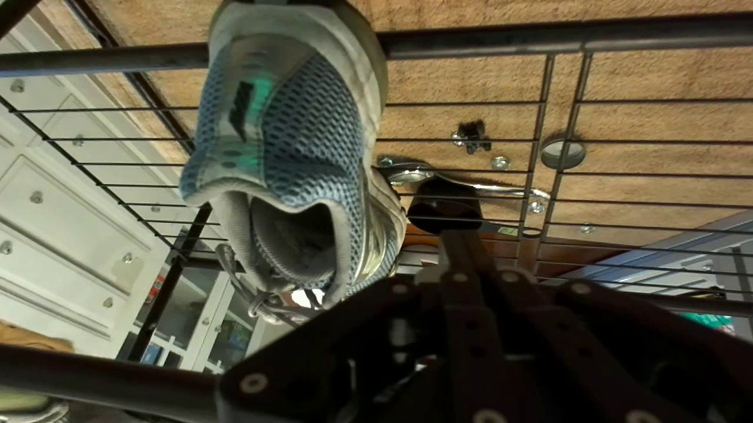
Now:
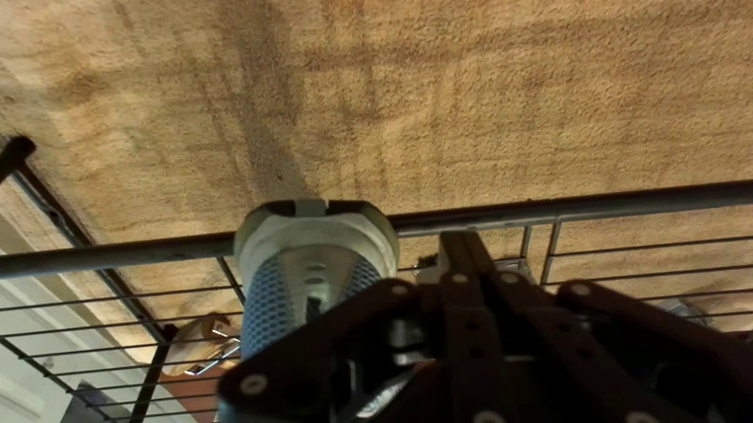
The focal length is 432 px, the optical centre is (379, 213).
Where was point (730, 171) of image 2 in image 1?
out of view
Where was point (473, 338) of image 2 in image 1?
on the gripper
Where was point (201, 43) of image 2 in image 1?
out of view
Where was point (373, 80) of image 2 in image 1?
out of view
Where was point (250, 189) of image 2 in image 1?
hidden
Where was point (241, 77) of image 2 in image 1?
out of view
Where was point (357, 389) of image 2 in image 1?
on the gripper
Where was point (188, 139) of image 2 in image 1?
out of view
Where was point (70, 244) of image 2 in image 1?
[101, 43]
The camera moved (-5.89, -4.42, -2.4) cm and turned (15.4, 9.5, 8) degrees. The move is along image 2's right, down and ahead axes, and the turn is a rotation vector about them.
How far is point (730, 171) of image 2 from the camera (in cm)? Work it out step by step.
Same point in image 1: out of view, so can't triangulate
Estimated depth ≈ 40.1 cm
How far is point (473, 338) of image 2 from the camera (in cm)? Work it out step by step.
Same point in image 1: it moves with the camera, so can't triangulate
Estimated depth ≈ 9.3 cm
